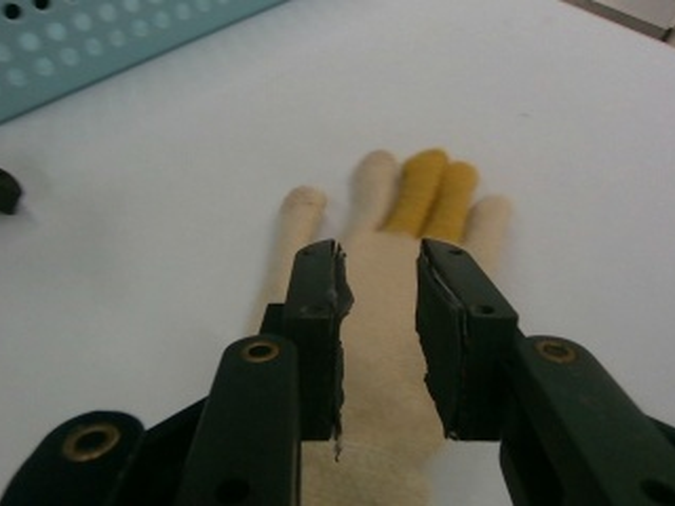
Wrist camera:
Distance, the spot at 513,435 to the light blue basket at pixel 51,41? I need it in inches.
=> 11.8
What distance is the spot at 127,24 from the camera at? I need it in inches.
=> 10.8
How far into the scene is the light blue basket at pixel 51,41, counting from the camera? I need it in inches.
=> 10.0
